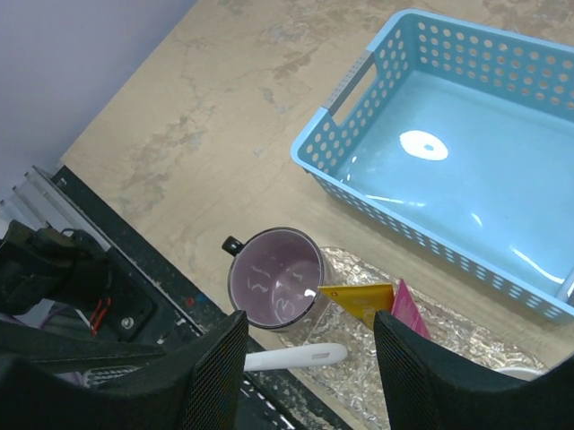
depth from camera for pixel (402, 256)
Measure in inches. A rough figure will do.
~15 in
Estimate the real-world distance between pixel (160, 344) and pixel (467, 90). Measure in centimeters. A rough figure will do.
~46 cm
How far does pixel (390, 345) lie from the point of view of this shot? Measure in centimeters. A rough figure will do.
~11 cm
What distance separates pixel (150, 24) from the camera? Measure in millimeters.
~711 mm
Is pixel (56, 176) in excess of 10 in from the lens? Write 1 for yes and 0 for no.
1
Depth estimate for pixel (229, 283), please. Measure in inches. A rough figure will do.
~14 in
